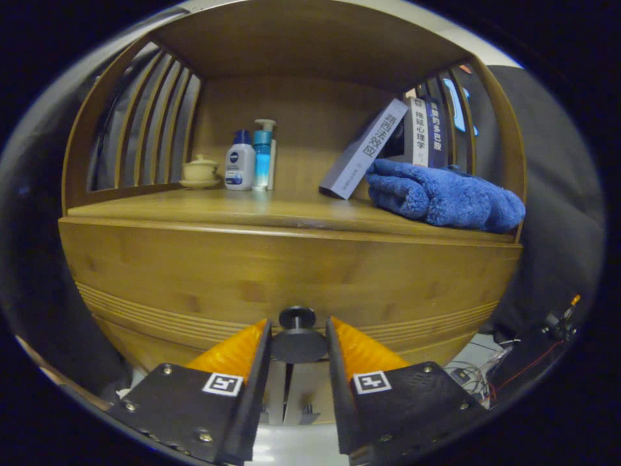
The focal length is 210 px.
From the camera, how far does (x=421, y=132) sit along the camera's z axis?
0.315 metres

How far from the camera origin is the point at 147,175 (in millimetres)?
297

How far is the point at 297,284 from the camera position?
14.8 centimetres

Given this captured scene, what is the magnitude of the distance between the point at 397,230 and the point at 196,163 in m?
0.397

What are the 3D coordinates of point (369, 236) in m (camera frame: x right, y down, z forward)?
(0.044, 0.003, 0.152)

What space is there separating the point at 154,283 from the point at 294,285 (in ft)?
0.380

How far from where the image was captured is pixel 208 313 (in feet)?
0.478

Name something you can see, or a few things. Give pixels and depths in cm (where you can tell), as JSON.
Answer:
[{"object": "folded blue towel", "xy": [442, 194], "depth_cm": 16.4}, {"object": "wooden countertop", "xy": [218, 208]}, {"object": "small lidded cup", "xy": [199, 171], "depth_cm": 37.5}, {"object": "dark round knob", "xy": [297, 346], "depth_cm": 11.6}]

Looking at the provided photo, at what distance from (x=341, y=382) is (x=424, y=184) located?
0.618 ft

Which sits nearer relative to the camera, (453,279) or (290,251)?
(290,251)

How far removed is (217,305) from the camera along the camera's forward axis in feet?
0.472

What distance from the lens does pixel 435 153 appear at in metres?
0.324

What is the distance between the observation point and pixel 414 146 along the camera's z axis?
1.062ft

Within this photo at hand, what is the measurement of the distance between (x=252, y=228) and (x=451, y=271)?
7.20 inches

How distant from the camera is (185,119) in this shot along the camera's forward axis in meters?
0.368

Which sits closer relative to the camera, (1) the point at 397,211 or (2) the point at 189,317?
(2) the point at 189,317

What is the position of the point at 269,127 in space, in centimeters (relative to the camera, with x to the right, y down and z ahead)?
(-8.8, -27.1, 41.4)

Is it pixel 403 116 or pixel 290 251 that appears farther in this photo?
pixel 403 116
